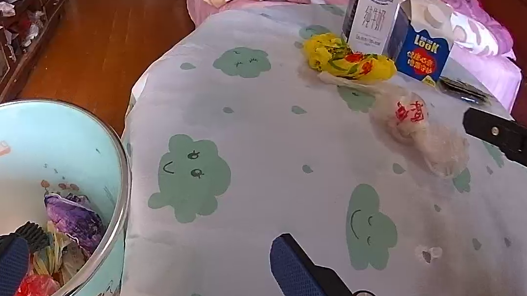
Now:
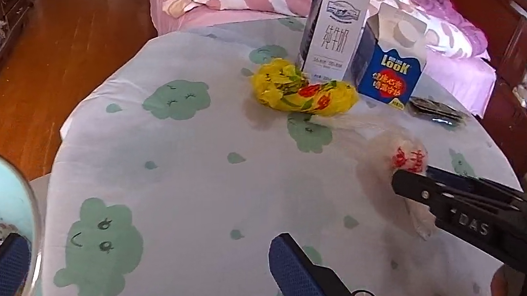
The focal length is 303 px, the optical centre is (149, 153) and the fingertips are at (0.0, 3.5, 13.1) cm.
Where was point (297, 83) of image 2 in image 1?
[344, 50]
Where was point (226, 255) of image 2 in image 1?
[301, 185]
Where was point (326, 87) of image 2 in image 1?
[368, 56]
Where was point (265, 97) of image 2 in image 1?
[317, 57]
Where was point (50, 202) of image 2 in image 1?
[135, 140]
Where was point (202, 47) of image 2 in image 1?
[258, 23]
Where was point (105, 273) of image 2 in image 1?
[199, 195]
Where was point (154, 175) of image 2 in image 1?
[232, 118]
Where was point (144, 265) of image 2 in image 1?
[233, 189]
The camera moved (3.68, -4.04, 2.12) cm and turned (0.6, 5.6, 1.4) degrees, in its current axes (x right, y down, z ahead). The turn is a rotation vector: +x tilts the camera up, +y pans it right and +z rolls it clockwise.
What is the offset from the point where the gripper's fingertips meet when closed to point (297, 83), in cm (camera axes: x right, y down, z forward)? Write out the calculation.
In image 1: (344, 50)
Lens distortion: too large to triangulate
Depth by eye ≈ 24.5 cm
Right of the camera ≈ 13.4 cm
Down from the camera ≈ -6.3 cm
Offset = (right, down, depth) - fingertips = (13.4, -6.3, 24.5) - (0.0, 3.5, 13.1) = (13.4, -9.8, 11.4) cm
Would closing now pinch that exact spot? no
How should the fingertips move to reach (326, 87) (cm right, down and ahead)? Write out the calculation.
In image 1: (368, 56)
Lens distortion: too large to triangulate
Depth by eye ≈ 23.9 cm
Right of the camera ≈ 16.2 cm
Down from the camera ≈ -6.1 cm
Offset = (right, down, depth) - fingertips = (16.2, -6.1, 23.9) - (0.0, 3.5, 13.1) = (16.2, -9.6, 10.8) cm
Would closing now pinch that exact spot? no
